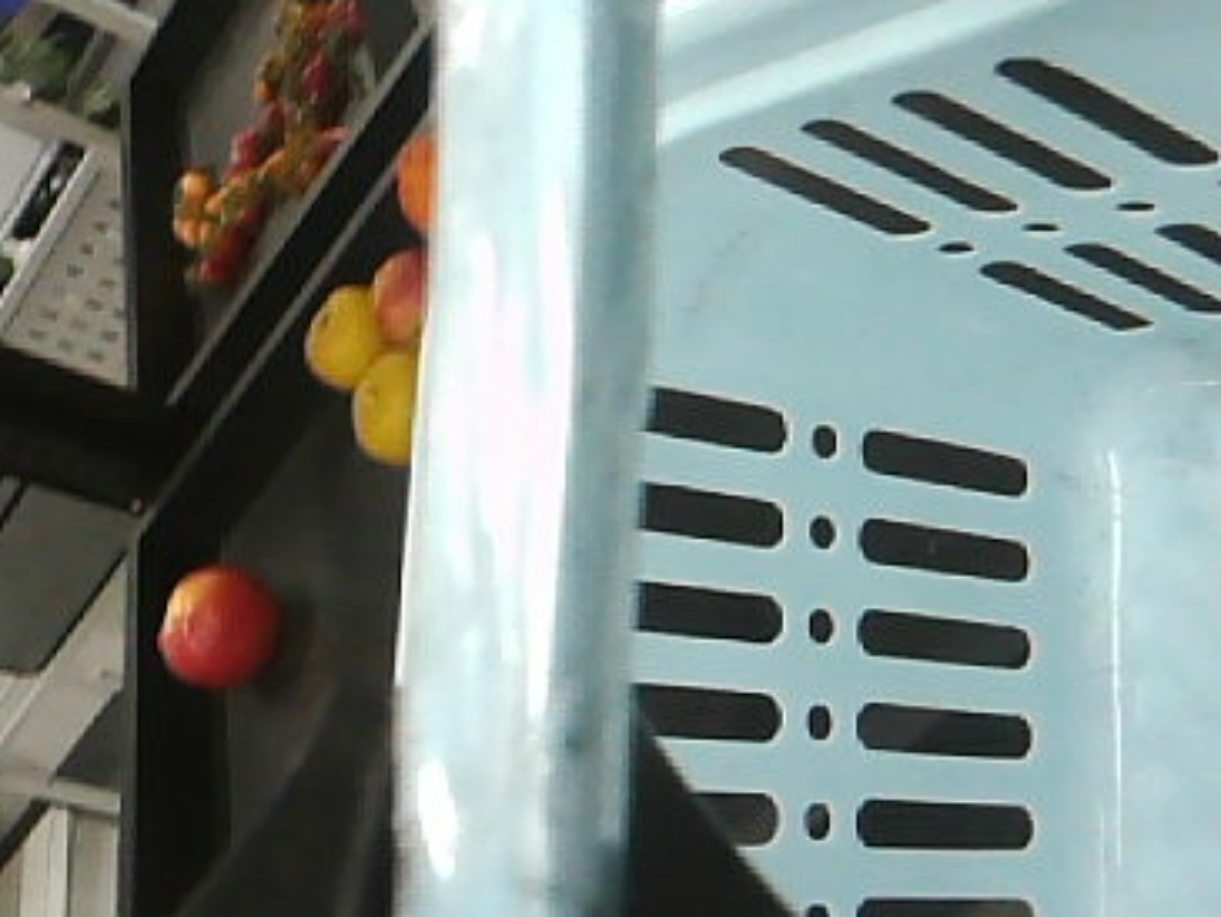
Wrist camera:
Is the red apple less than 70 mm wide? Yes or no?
no
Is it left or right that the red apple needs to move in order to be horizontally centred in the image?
right
